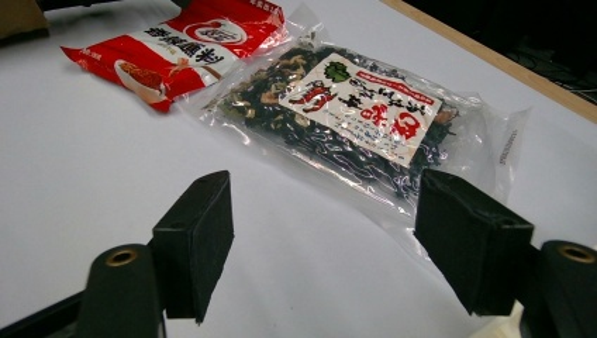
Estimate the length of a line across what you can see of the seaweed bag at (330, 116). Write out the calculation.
True size ≈ 27.3 cm
Opposite edges: (226, 80), (511, 179)
Apparent size = √((511 - 226)² + (179 - 80)²) = 302 px
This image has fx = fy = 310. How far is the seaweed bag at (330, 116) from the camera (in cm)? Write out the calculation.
Depth = focal length · true size / apparent size = 310 · 27.3 / 302 = 28.0 cm
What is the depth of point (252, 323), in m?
0.175
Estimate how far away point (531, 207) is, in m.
0.236
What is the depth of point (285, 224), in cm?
21.7
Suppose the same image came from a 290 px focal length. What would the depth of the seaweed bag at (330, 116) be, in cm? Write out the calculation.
Depth = focal length · true size / apparent size = 290 · 27.3 / 302 = 26.2 cm
